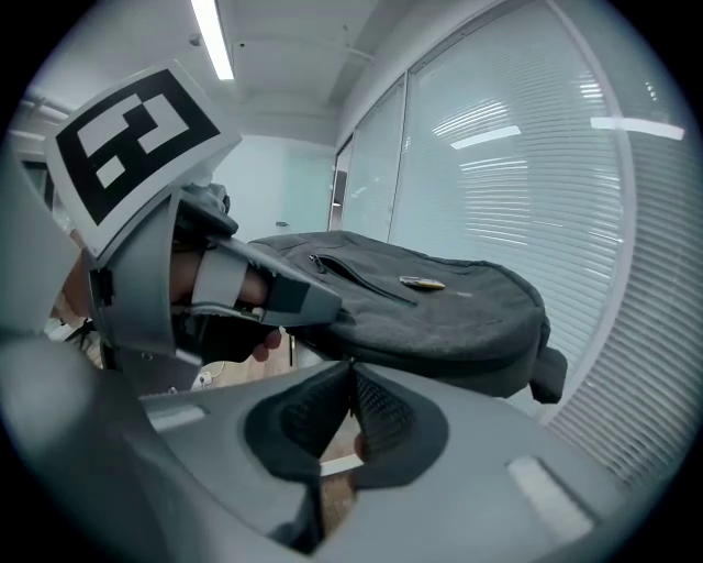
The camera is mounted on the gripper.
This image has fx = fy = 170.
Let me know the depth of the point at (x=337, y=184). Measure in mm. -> 2631 millimetres.
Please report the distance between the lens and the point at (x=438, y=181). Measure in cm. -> 69.3 centimetres.
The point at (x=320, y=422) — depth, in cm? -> 7.1 centimetres.
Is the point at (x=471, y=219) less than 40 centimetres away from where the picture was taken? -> No.
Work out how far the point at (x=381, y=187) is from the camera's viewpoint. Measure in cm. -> 117.6 centimetres.
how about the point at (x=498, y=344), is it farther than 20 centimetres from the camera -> No.
